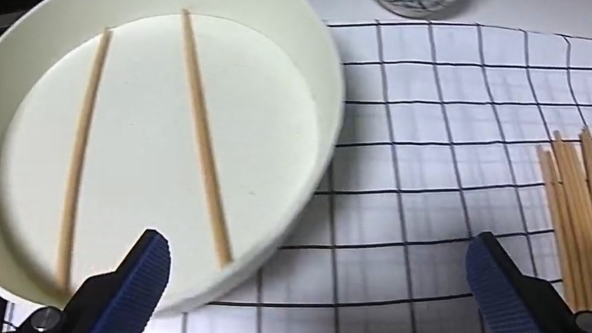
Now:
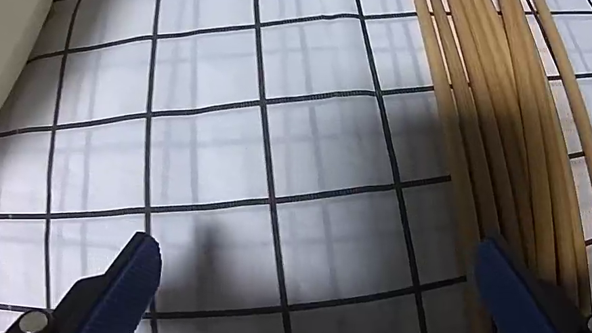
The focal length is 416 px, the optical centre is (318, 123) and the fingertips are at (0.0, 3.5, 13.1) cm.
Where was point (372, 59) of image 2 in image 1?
[522, 213]
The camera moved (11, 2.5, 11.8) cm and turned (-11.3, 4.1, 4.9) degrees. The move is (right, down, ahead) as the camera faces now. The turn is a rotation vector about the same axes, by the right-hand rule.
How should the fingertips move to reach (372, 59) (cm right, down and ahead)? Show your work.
Same point in image 1: (522, 213)
Lens distortion: too large to triangulate
Depth ≈ 17.4 cm
Right of the camera = (x − centre x) × depth ÷ focal length = (372 − 318) × 17.4 ÷ 416 = 2.3 cm
Down from the camera = (y − centre y) × depth ÷ focal length = (59 − 123) × 17.4 ÷ 416 = -2.7 cm
Offset = (right, down, depth) − fingertips = (2.3, -2.7, 17.4) − (0.0, 3.5, 13.1) = (2.3, -6.2, 4.3) cm
Would the fingertips close on that exact spot? no
